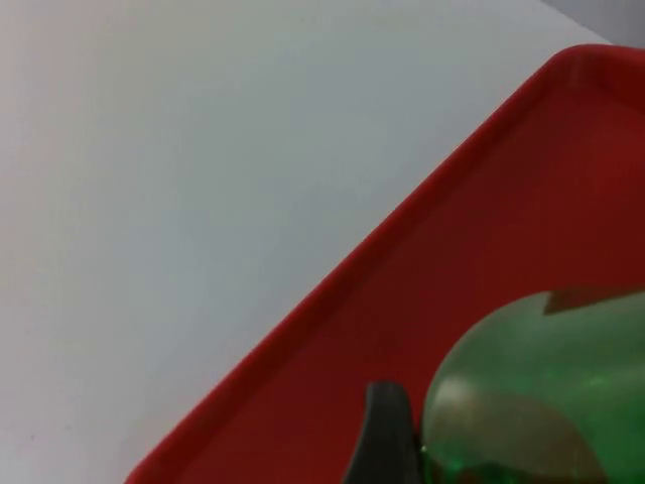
Query: If I drew a straight line from the spot at pixel (474, 54) to the spot at pixel (387, 75), how long would it be?
A: 0.6 in
B: 2.1 in
C: 1.1 in
D: 0.3 in
Result: B
Query: Give the depth of the spot at pixel (158, 112) relative to the camera.
A: 1.5 in
B: 6.4 in
C: 3.1 in
D: 13.4 in
Result: D
Query: camera to the spot at pixel (277, 103) distance pls
A: 6.6 in
B: 9.5 in
C: 13.5 in
Result: C
Query: the camera and the spot at pixel (44, 117) less than 30 in apart?
A: No
B: Yes
Result: B
Query: What is the distance between the spot at pixel (277, 103) and the spot at pixel (158, 112), measured point to point?
A: 2.6 in
B: 1.6 in
Result: A
Query: What distance is the spot at pixel (474, 54) from the camera at?
A: 14.1 in
B: 7.6 in
C: 26.3 in
D: 4.1 in
Result: A
Query: depth from camera for the spot at pixel (387, 75)
A: 13.8 in
B: 37.1 in
C: 22.7 in
Result: A
